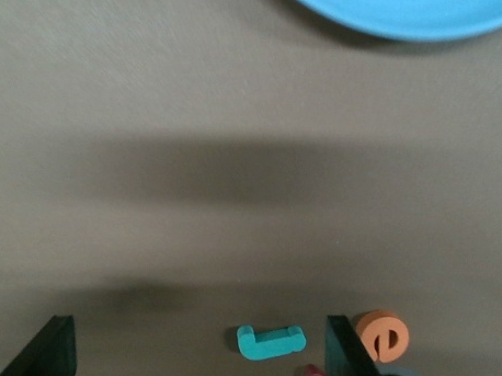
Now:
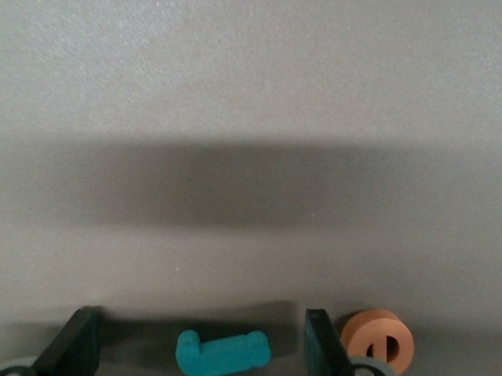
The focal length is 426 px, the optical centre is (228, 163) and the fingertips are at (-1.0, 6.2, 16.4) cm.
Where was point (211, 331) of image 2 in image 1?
[255, 321]
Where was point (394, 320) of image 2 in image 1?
[395, 318]
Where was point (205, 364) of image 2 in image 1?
[259, 349]
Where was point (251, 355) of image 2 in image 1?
[292, 344]
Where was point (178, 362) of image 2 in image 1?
[239, 346]
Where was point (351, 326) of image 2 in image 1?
[362, 323]
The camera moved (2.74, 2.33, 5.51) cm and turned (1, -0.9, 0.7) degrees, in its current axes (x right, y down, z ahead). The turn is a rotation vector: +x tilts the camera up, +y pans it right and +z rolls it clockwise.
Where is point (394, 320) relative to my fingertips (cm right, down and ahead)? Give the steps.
In image 1: (395, 318)
Lens distortion: small, but there's too little parallax to triangulate reliably
Depth by eye ≈ 15.2 cm
Right of the camera = (x - centre x) · depth / focal length = (394 - 228) · 15.2 / 426 = 5.9 cm
Down from the camera = (y - centre y) · depth / focal length = (320 - 163) · 15.2 / 426 = 5.6 cm
From the fingertips = (right, down, depth) - fingertips = (5.9, 5.6, 15.2) - (-1.0, 6.2, 16.4) = (6.9, -0.6, -1.2) cm
If I closed now, would that point be between the fingertips? no
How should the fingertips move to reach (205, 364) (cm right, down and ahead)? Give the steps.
In image 1: (259, 349)
Lens distortion: small
Corrected for the turn = (259, 349) rotated by (-1, 0.9, -0.7) degrees = (268, 358)
Disparity in x = 268 - 205 = 63 px
Pixels from centre = 268 - 228 = 40 px
Depth = (focal length · move right - pixels from centre · move ahead) / disparity = (426 · 2.74 - 40 · 5.51) / 63 = (1167.24 - 220.4) / 63 = 946.84 / 63 = 15.0 cm
Right of the camera = (x - centre x) · depth / focal length = (205 - 228) · 15.0 / 426 = -0.8 cm
Down from the camera = (y - centre y) · depth / focal length = (364 - 163) · 15.0 / 426 = 7.1 cm
From the fingertips = (right, down, depth) - fingertips = (-0.8, 7.1, 15.0) - (-1.0, 6.2, 16.4) = (0.2, 0.9, -1.4) cm
If I closed now, would that point be between the fingertips? yes
